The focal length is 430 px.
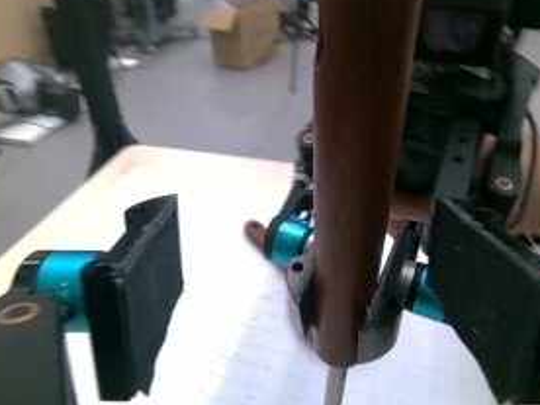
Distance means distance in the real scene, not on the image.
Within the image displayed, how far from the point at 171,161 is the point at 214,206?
170 mm

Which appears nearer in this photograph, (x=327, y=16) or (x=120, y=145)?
(x=327, y=16)

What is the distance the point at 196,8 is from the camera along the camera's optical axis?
4389mm

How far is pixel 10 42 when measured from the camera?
278.3 cm

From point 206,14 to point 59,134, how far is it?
1240 mm

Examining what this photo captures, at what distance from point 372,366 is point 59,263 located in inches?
13.87

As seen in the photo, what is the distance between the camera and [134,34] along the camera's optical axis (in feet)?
11.32

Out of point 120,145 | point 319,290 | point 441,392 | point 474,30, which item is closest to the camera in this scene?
point 319,290

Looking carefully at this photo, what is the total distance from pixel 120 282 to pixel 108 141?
1.51 metres

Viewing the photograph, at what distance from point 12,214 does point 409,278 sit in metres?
1.86

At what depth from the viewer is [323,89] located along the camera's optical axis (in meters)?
0.09

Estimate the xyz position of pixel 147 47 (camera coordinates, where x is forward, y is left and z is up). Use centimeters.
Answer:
(329.8, 95.4, 120.5)

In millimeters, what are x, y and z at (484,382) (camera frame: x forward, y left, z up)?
(367, -185, -156)

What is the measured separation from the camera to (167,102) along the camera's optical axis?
8.144 feet

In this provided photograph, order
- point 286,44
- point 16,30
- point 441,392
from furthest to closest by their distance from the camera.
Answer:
point 286,44
point 16,30
point 441,392

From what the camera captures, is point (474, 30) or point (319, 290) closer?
point (319, 290)

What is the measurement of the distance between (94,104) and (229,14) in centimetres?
158.2

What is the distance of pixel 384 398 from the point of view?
358 mm

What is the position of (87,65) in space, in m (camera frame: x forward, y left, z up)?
(1.314, 0.570, 0.427)

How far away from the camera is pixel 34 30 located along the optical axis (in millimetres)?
2942

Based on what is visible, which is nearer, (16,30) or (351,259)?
(351,259)

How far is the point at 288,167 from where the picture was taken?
681 millimetres

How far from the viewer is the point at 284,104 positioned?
239.7 centimetres
